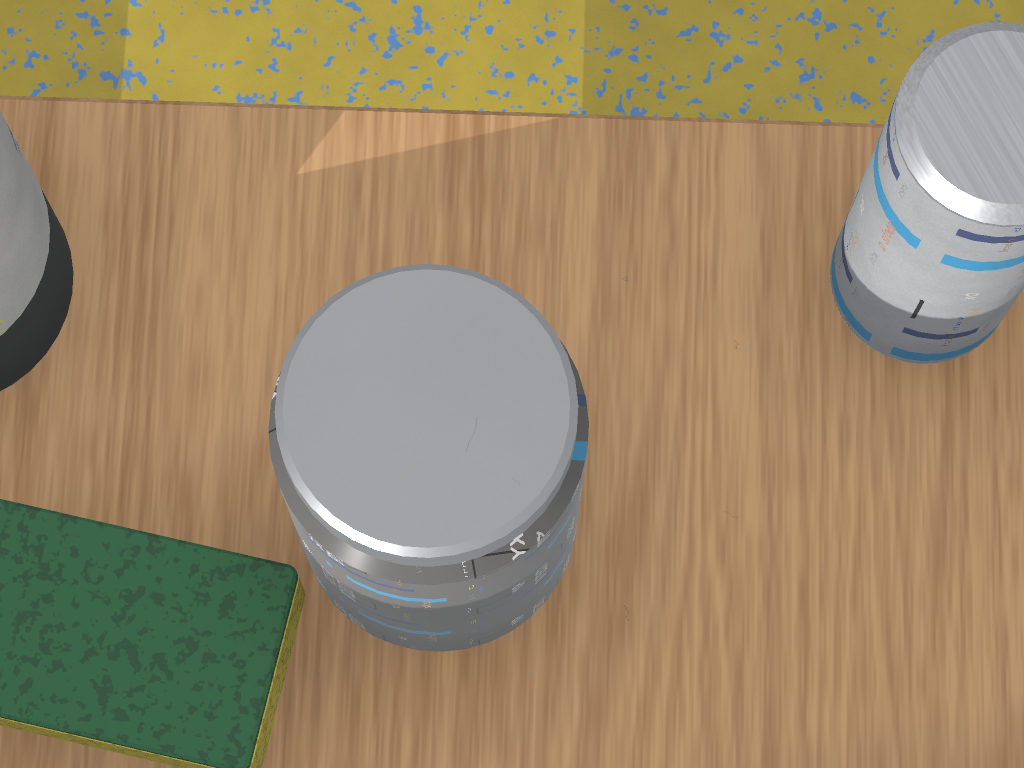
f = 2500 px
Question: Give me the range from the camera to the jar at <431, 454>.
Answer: Maybe 59.0 cm.

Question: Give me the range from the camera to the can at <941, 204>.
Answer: Maybe 60.6 cm.

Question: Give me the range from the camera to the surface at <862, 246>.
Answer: Maybe 67.7 cm.

